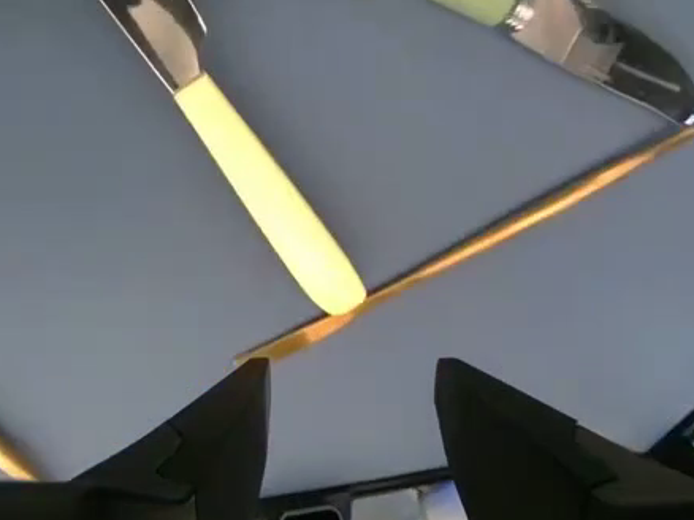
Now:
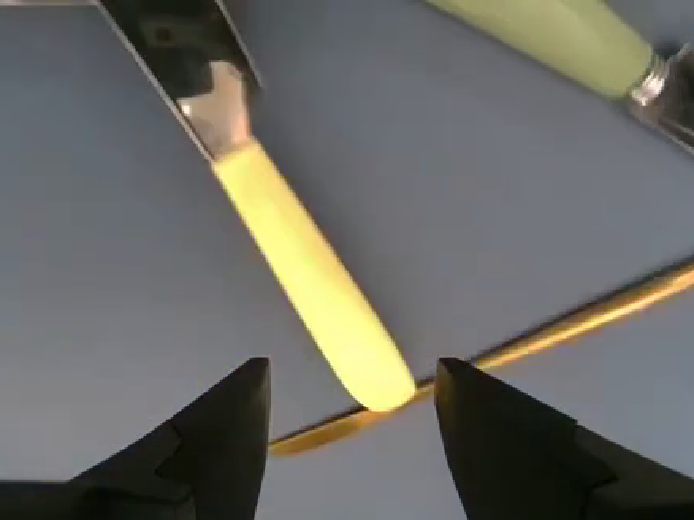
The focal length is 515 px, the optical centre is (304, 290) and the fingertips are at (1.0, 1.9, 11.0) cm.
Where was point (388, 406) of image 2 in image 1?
[348, 309]
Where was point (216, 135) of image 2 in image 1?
[174, 69]
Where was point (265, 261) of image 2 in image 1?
[226, 180]
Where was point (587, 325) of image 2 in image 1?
[512, 230]
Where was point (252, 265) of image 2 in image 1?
[215, 183]
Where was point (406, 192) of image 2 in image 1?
[338, 115]
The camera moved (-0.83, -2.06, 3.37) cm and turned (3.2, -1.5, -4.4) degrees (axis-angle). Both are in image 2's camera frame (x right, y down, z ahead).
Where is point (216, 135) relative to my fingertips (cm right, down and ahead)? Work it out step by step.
In image 1: (174, 69)
Lens distortion: small
With the camera's turn undone = (174, 69) rotated by (-3.2, 1.5, 4.4) degrees = (207, 95)
Disparity in y = 95 − 135 = -40 px
Pixels from centre = 95 − 290 = -195 px
Depth = (focal length × move down − pixels from centre × move ahead) ÷ disparity = (515 × (-2.06) − (-195) × 3.37) ÷ (-40) = (-1060.9 − (-657.15)) ÷ (-40) = -403.75 ÷ (-40) = 10.1 cm
Right of the camera = (x − centre x) × depth ÷ focal length = (216 − 304) × 10.1 ÷ 515 = -1.7 cm
Down from the camera = (y − centre y) × depth ÷ focal length = (135 − 290) × 10.1 ÷ 515 = -3.0 cm
Offset = (right, down, depth) − fingertips = (-1.7, -3.0, 10.1) − (1.0, 1.9, 11.0) = (-2.7, -4.9, -0.9) cm
Would closing now pinch that exact spot? no
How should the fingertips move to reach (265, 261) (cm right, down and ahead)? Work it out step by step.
In image 1: (226, 180)
Lens distortion: small
With the camera's turn undone = (226, 180) rotated by (-3.2, 1.5, 4.4) degrees = (248, 205)
Disparity in y = 205 − 261 = -56 px
Pixels from centre = 205 − 290 = -85 px
Depth = (focal length × move down − pixels from centre × move ahead) ÷ disparity = (515 × (-2.06) − (-85) × 3.37) ÷ (-56) = (-1060.9 − (-286.45)) ÷ (-56) = -774.45 ÷ (-56) = 13.8 cm
Right of the camera = (x − centre x) × depth ÷ focal length = (265 − 304) × 13.8 ÷ 515 = -1.0 cm
Down from the camera = (y − centre y) × depth ÷ focal length = (261 − 290) × 13.8 ÷ 515 = -0.8 cm
Offset = (right, down, depth) − fingertips = (-1.0, -0.8, 13.8) − (1.0, 1.9, 11.0) = (-2.0, -2.7, 2.8) cm
Would closing now pinch that exact spot? no
